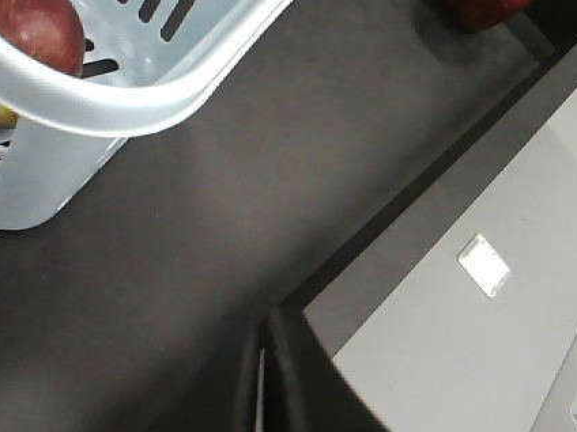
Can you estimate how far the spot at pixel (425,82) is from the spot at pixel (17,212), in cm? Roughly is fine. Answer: Around 36 centimeters, point to point.
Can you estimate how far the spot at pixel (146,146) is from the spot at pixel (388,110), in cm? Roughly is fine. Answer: Around 20 centimeters, point to point.
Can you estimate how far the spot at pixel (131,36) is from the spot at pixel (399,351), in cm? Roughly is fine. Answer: Around 119 centimeters, point to point.
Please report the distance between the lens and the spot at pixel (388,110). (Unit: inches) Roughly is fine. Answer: I'd estimate 20 inches.
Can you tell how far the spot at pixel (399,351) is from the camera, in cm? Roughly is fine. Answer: It's about 147 centimeters away.
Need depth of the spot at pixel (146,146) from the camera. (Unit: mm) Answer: 384 millimeters or so.
